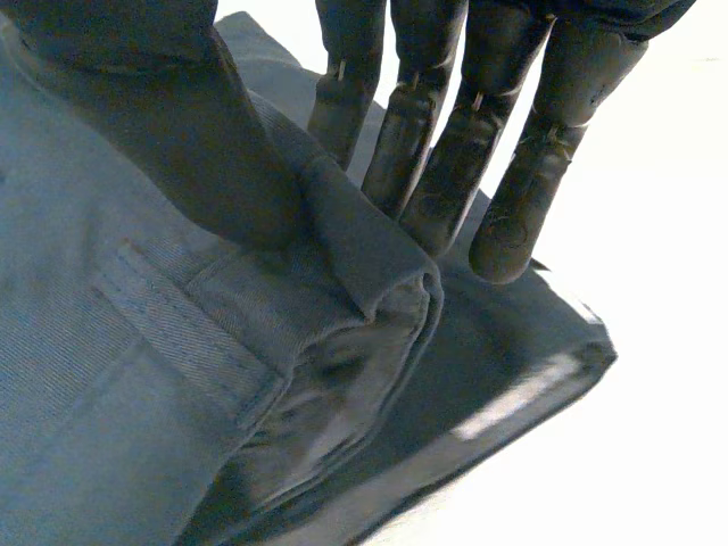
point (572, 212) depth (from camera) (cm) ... 40.4
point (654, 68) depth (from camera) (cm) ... 52.7
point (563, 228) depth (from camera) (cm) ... 39.2
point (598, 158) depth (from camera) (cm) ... 45.2
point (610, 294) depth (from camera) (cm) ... 35.8
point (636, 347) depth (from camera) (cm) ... 33.2
